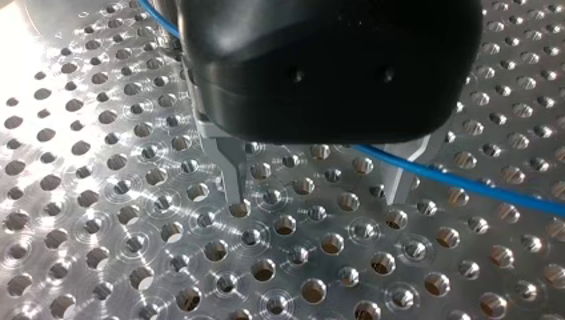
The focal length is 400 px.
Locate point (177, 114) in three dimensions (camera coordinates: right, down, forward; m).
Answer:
(-0.053, -0.028, 0.196)

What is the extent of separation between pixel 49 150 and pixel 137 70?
0.060 meters

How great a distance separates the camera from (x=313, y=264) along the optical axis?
153 mm

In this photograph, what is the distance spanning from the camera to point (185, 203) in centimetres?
16.8

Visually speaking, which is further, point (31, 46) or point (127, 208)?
point (31, 46)

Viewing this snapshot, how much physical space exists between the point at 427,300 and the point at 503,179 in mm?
66

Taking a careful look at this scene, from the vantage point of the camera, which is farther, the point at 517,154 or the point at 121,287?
the point at 517,154

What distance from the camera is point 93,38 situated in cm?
22.7

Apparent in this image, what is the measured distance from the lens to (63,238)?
16.1 centimetres

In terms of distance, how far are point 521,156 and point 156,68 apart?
0.182 m

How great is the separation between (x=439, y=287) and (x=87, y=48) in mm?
211

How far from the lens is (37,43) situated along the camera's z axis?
0.225 m

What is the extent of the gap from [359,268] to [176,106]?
11.6cm

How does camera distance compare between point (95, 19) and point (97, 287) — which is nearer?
point (97, 287)

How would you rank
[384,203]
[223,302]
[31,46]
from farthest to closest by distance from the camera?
[31,46], [384,203], [223,302]

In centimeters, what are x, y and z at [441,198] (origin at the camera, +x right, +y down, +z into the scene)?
(6.4, 1.1, 16.8)

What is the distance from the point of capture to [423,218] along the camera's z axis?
0.535 ft

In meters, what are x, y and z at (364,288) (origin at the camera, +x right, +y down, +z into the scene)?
(0.028, 0.042, 0.148)

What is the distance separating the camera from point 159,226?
16.3 cm

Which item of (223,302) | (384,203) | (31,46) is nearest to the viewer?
(223,302)

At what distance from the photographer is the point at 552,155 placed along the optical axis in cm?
17.9

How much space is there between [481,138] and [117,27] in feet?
0.664

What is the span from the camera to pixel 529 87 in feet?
0.672
